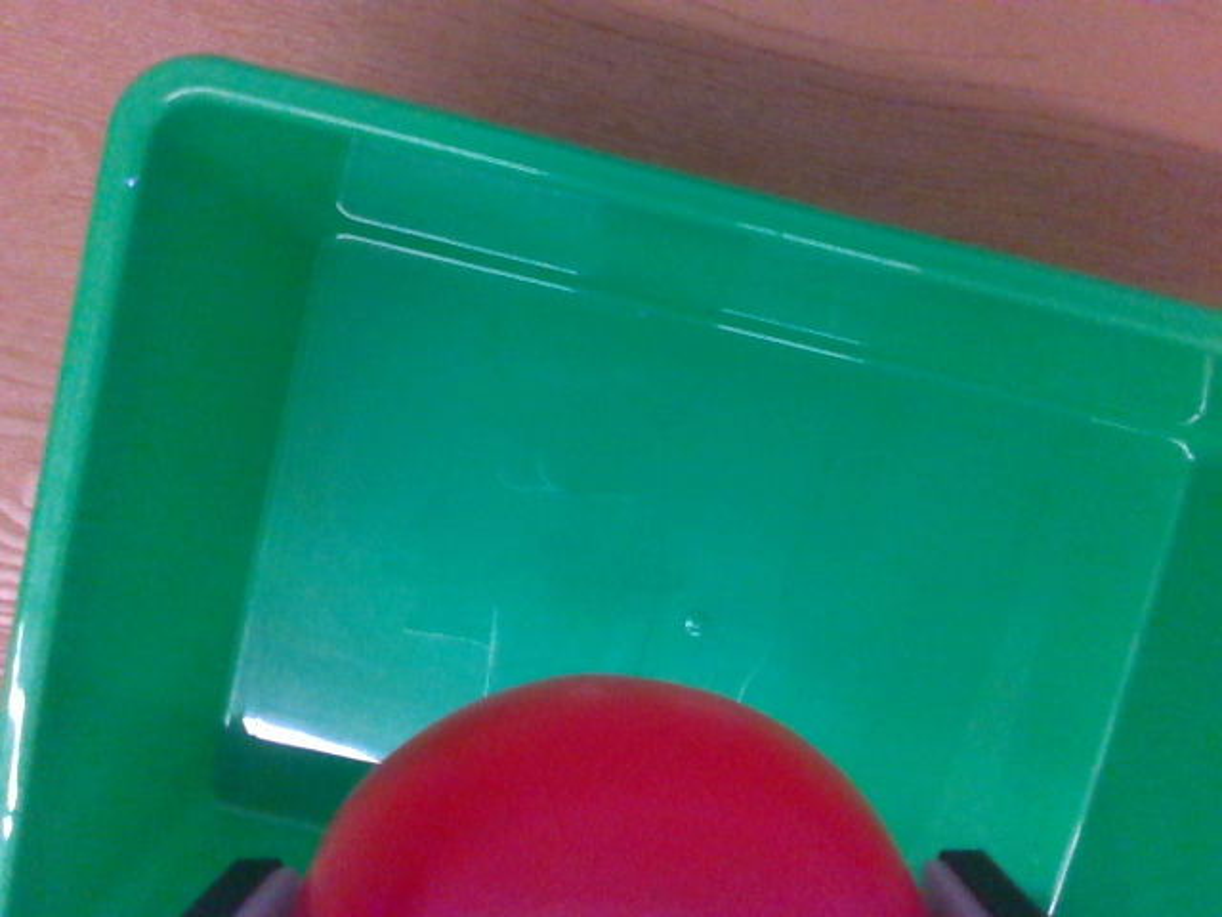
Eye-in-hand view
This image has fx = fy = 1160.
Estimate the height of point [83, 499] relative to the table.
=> 4.7 in
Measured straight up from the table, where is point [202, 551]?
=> 1.6 in
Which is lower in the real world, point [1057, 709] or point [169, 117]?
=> point [1057, 709]
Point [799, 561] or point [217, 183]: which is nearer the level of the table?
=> point [799, 561]
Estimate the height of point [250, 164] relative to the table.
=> 3.3 in
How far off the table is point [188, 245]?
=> 3.7 in
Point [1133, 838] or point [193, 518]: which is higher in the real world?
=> point [193, 518]
